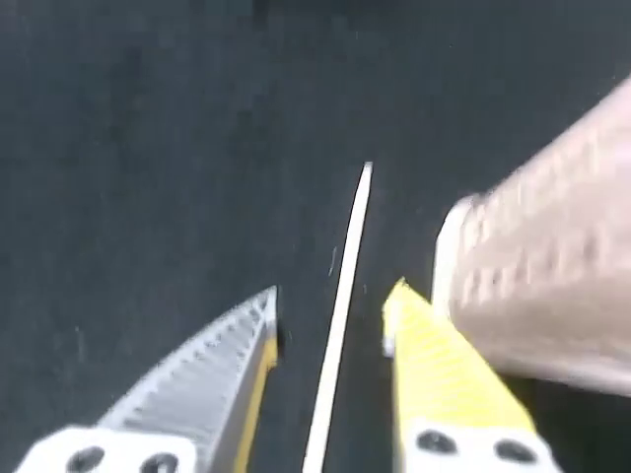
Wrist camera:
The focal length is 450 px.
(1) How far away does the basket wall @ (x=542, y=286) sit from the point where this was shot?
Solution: 13 cm
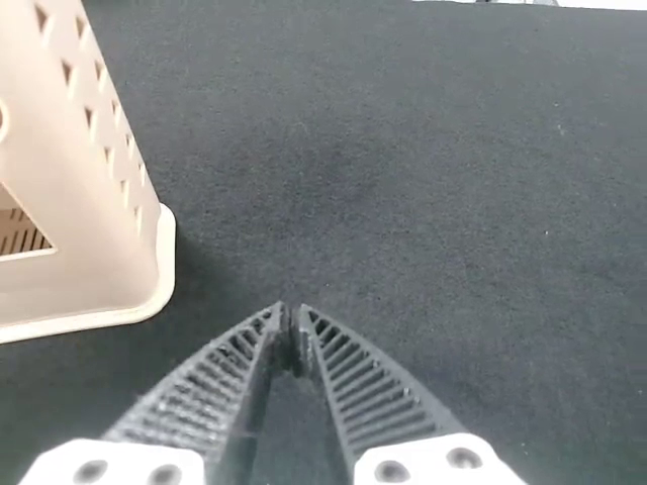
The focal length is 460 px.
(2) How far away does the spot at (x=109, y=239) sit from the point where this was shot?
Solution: 16 cm
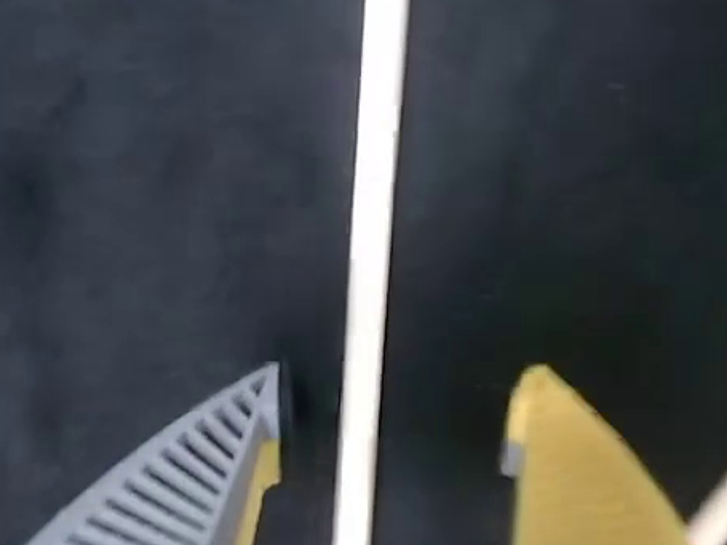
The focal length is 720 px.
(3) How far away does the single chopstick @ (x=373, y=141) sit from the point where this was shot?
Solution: 10 cm
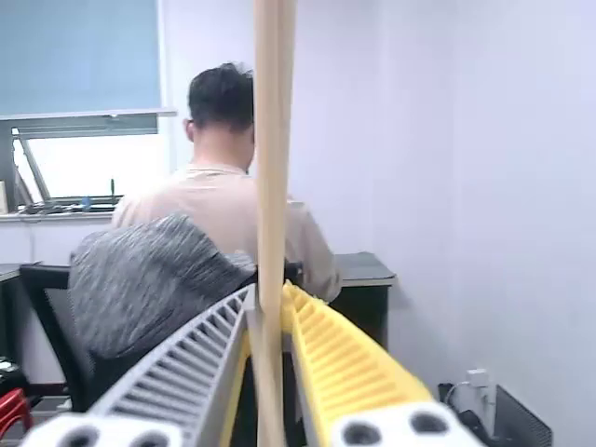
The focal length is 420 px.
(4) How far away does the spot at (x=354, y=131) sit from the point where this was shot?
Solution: 178 cm
